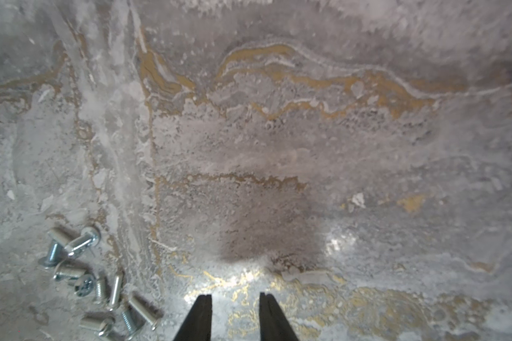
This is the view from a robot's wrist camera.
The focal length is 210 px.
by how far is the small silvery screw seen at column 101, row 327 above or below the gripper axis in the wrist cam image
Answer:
Around 5.5 cm down, I think.
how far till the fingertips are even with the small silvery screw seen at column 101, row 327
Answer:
It's 2.4 cm.
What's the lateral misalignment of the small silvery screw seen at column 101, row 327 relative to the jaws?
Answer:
Estimate: 9.2 cm left.
